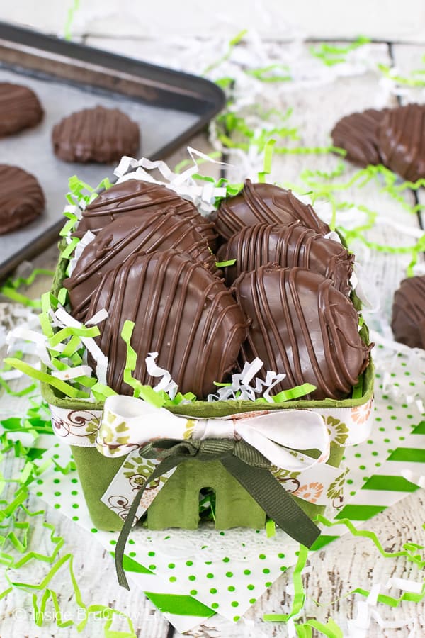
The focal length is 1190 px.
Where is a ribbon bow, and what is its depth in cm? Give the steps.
Location: (246, 427)
Edges: (102, 422), (327, 439)
Size in the image = sqrt((327 - 102)^2 + (439 - 422)^2) = 226 px
True size ≈ 7.4 cm
Distance = focal length * true size / size in the image = 1190 * 7.4 / 226 = 39.0 cm
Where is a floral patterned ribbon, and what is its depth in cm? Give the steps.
Location: (249, 427)
Edges: (54, 429), (363, 438)
Size in the image = sqrt((363 - 54)^2 + (438 - 429)^2) = 309 px
True size ≈ 10.2 cm
Distance = focal length * true size / size in the image = 1190 * 10.2 / 309 = 39.3 cm
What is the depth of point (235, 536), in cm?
43.6
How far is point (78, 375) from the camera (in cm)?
39.7
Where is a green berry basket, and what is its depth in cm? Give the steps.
Location: (209, 471)
Edges: (76, 463), (367, 423)
Size in the image = sqrt((367 - 76)^2 + (463 - 423)^2) = 294 px
True size ≈ 10.3 cm
Distance = focal length * true size / size in the image = 1190 * 10.3 / 294 = 41.7 cm
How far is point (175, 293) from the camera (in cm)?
40.2
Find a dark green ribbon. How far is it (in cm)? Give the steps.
Location: (241, 470)
Edges: (147, 478), (316, 525)
Size in the image = sqrt((316 - 147)^2 + (525 - 478)^2) = 175 px
True size ≈ 5.9 cm
Distance = focal length * true size / size in the image = 1190 * 5.9 / 175 = 40.1 cm
